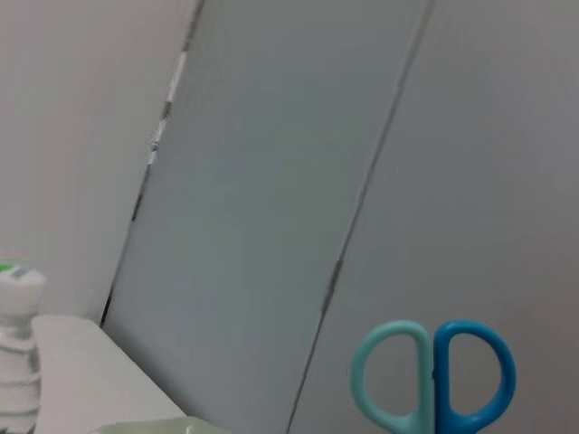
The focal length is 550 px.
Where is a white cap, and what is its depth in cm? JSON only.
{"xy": [23, 284], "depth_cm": 26.9}
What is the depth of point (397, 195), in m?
0.433
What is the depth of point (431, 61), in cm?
43.4
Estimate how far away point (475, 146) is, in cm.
39.1
